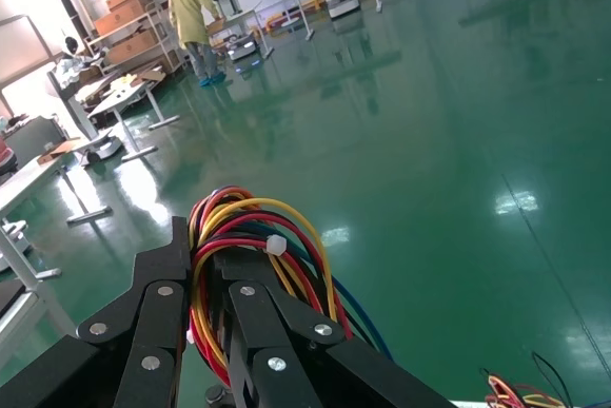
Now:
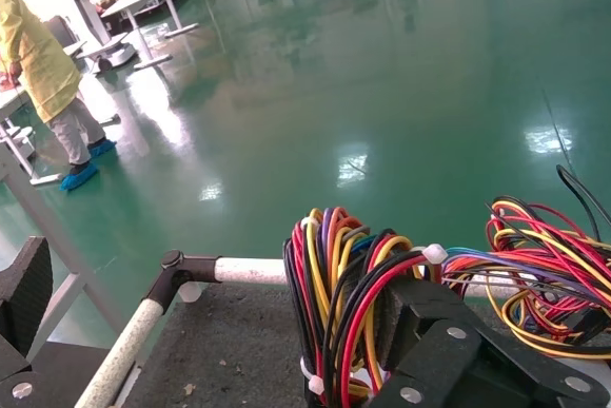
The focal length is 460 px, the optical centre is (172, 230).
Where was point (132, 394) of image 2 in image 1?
out of view
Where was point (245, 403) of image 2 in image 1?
out of view
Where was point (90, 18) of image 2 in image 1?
[77, 115]
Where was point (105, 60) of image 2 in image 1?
[93, 153]
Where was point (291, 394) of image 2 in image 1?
out of view
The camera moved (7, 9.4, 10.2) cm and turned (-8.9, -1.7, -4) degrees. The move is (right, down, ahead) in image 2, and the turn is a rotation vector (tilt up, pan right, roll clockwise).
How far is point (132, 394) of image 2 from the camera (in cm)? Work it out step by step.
In image 1: out of view, so can't triangulate
Estimated depth ≈ 53.0 cm
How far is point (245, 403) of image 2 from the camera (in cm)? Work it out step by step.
In image 1: out of view, so can't triangulate
Estimated depth ≈ 46.4 cm
